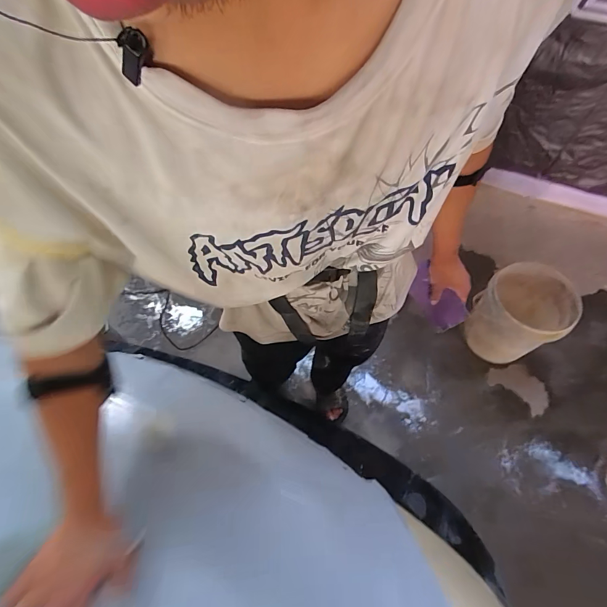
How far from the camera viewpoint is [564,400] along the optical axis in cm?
140.1

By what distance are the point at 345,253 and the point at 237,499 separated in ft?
1.30

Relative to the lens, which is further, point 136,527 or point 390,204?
point 136,527

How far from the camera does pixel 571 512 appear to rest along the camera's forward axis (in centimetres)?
121.8

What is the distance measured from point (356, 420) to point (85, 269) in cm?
124.5

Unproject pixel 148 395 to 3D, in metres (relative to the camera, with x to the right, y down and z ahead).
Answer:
(-0.256, 0.152, 0.576)

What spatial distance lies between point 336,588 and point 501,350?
1175 millimetres

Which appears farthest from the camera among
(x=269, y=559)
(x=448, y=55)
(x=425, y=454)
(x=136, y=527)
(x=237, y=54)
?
(x=425, y=454)

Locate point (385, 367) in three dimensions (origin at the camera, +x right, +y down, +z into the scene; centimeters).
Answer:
(35.1, 27.4, 148.7)

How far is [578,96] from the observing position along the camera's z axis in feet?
4.84

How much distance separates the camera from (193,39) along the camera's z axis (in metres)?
0.17

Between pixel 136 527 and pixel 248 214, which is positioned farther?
pixel 136 527

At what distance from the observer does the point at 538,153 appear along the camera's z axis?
171.4 centimetres

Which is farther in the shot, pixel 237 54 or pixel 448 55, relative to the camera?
pixel 448 55

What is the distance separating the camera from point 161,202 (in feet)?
0.86

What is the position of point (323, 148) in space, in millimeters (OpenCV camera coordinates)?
(13, -101, 228)

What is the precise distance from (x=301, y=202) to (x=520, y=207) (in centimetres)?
222.1

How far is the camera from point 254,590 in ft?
1.50

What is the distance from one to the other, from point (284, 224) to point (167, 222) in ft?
0.31

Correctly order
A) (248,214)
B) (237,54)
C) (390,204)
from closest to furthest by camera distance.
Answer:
(237,54)
(248,214)
(390,204)

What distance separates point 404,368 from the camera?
4.848 ft

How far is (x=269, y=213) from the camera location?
27.5cm

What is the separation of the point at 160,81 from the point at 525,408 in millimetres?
1651
